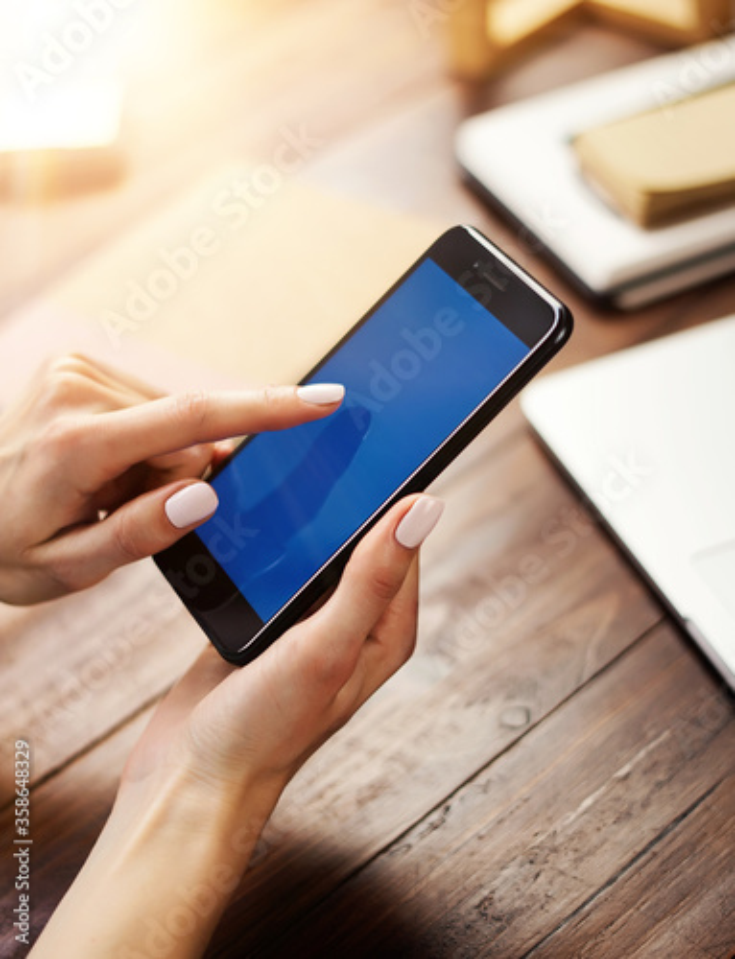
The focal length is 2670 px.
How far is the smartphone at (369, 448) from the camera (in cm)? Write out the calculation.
Edges: (523, 269), (190, 616)
True size parallel to the image plane ≈ 14.2 cm
Apparent size = √((523 - 190)² + (616 - 269)²) = 481 px
Distance = focal length × true size / apparent size = 2670 × 14.2 / 481 = 78.8 cm
